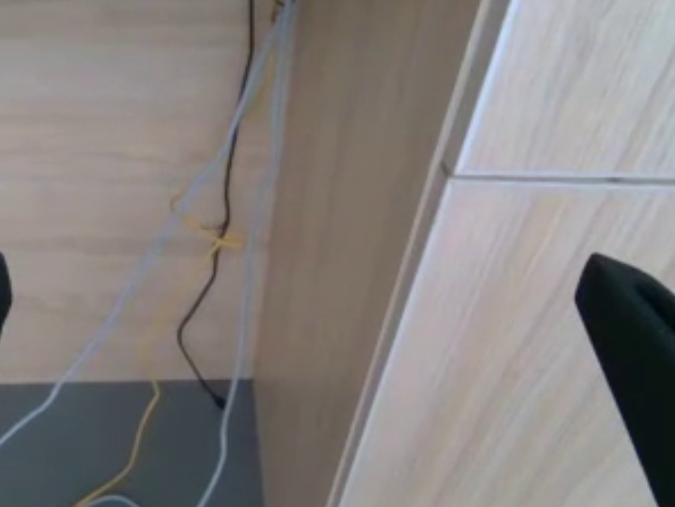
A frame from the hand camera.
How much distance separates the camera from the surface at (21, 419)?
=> 1149 mm.
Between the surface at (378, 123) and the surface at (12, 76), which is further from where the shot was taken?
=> The surface at (12, 76).
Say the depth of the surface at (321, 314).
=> 703 mm.
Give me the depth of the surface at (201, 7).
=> 839 mm.
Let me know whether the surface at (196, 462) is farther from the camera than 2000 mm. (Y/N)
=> N.
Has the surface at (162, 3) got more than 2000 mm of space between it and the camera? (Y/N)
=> N.
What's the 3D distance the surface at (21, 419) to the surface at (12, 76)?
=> 562 mm.
